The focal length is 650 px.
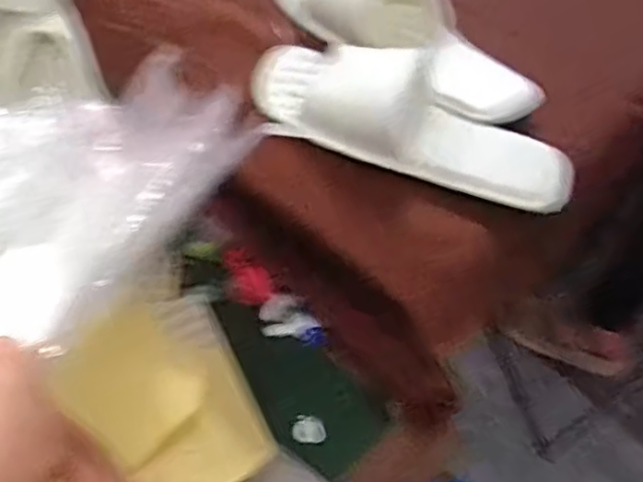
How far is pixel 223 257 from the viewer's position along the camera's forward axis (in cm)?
57.7

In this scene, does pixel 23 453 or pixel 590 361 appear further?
pixel 590 361

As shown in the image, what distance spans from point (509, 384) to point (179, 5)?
0.967m

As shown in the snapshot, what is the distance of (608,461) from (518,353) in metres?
0.241

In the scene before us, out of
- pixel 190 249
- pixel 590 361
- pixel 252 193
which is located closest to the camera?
pixel 252 193

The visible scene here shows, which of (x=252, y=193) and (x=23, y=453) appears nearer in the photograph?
(x=23, y=453)

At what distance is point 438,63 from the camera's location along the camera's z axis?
60.6 cm

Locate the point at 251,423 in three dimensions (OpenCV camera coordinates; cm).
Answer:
(-5.3, 13.6, 48.8)

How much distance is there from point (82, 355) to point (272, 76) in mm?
276

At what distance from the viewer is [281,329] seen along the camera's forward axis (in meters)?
0.539

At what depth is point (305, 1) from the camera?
0.622m

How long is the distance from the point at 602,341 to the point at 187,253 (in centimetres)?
94.4

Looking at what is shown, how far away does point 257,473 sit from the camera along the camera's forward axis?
468 mm

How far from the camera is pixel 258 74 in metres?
0.561

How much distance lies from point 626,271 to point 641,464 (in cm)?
38.3

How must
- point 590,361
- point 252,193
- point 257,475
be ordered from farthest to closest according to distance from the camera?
point 590,361
point 252,193
point 257,475

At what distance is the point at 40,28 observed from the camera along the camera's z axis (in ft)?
1.858

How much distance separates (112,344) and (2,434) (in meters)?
0.179

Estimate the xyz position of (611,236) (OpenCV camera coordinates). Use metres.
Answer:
(0.588, -0.009, 1.352)

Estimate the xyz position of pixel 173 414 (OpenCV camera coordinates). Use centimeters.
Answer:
(-10.7, 12.4, 46.9)

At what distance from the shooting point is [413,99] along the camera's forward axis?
1.737 ft

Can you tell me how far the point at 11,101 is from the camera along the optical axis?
0.597 metres
